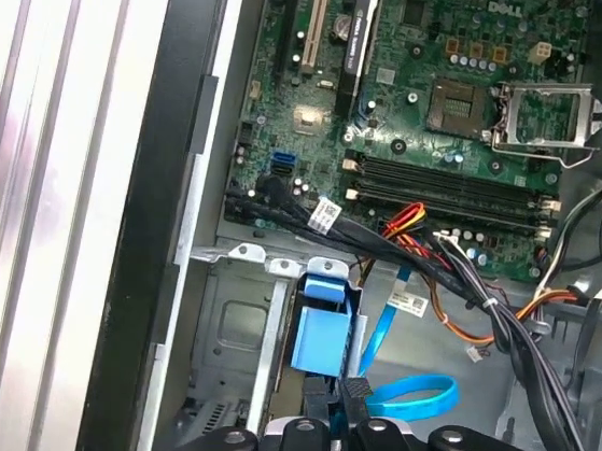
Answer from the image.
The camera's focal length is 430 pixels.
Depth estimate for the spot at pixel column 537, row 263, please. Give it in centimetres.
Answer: It's about 31.6 centimetres away.
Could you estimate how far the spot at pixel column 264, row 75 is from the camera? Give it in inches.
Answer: Around 12.9 inches.
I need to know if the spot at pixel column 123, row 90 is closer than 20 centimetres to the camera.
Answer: No.
